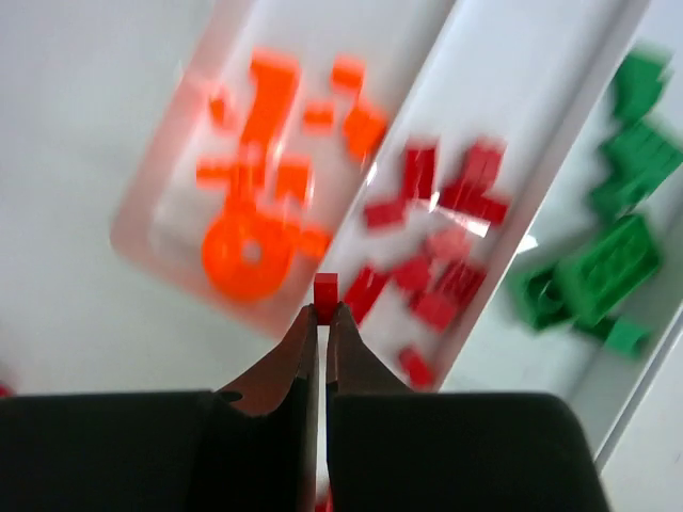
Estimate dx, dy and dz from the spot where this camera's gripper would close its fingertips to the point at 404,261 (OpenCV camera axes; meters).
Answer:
(0.037, -0.018, 0.074)

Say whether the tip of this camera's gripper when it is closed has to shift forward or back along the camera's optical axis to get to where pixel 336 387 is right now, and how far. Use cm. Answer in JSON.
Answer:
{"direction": "back", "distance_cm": 7.2}

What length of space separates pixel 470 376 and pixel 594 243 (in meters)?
0.096

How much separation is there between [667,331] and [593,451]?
67mm

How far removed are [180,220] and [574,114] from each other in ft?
0.713

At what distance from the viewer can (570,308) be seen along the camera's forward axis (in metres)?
0.208

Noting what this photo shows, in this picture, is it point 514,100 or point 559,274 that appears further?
point 514,100

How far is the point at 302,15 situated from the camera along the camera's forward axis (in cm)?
22.6

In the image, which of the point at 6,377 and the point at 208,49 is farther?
the point at 6,377

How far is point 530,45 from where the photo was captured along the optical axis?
0.224 metres

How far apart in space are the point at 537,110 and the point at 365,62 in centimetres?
9.6

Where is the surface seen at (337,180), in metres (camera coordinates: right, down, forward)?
(-0.003, -0.043, 0.231)

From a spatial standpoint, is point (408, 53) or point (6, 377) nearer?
point (408, 53)

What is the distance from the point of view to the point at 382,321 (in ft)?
0.776

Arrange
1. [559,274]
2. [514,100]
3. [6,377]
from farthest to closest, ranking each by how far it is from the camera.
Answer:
[6,377] → [514,100] → [559,274]

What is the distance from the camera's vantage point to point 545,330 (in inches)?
8.36

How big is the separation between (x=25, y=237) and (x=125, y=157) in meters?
0.075

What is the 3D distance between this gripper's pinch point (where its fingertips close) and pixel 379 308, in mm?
91

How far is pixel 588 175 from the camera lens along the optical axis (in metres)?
0.229

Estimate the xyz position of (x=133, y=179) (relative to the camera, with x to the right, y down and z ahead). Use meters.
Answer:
(-0.119, -0.045, 0.238)

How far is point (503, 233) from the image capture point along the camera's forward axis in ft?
0.747

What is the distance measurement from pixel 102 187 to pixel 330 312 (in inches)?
7.02

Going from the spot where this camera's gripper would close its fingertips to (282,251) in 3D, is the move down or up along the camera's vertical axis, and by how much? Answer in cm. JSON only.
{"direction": "up", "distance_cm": 2.3}

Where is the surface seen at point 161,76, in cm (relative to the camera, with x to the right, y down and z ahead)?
(-10.2, -10.2, 23.4)

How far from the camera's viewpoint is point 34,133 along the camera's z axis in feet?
0.777

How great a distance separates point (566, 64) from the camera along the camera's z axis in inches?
8.81

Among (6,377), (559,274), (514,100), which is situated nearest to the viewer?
(559,274)
